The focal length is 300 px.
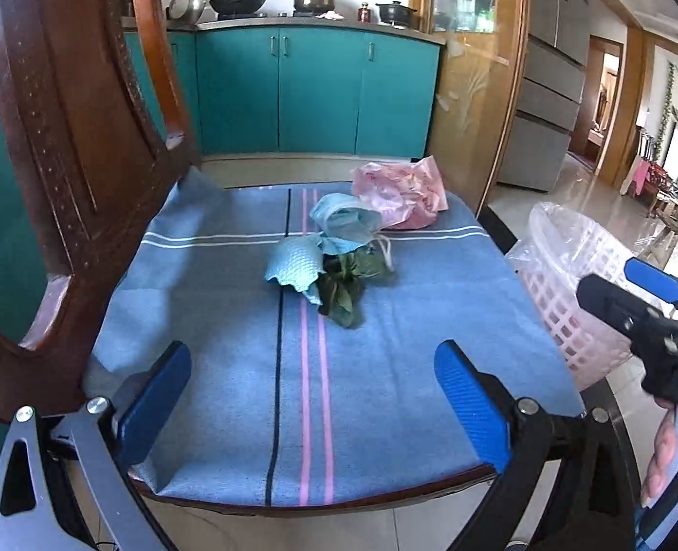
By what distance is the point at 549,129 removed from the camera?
4.446 ft

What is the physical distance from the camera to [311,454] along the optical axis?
0.544 ft

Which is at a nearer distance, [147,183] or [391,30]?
[147,183]

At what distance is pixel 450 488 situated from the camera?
0.17 metres

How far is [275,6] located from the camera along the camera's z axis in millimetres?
1160

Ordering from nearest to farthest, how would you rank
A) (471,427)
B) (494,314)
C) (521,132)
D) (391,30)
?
(471,427) → (494,314) → (391,30) → (521,132)

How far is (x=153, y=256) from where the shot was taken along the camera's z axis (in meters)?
0.29

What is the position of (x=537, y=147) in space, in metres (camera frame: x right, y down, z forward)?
(1.264, -0.768, 1.442)

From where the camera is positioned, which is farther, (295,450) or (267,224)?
(267,224)

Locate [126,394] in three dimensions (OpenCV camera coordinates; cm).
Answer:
(-5.9, 3.5, 6.4)

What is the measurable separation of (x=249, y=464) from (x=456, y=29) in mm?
1759

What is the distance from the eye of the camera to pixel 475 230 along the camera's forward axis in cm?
36.6

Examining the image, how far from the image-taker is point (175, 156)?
0.30 metres

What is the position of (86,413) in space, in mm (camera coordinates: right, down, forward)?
(-66, 39, 52)

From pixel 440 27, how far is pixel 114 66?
68.82 inches

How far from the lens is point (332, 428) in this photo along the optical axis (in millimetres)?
183

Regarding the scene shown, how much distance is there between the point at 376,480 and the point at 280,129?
158.0 centimetres

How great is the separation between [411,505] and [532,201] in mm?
1949

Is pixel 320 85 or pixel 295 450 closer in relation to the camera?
pixel 295 450

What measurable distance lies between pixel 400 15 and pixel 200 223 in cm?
185.4

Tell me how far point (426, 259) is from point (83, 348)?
0.32 m

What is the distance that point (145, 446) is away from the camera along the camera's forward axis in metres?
0.06

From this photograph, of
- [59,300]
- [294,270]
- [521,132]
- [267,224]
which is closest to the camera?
[59,300]
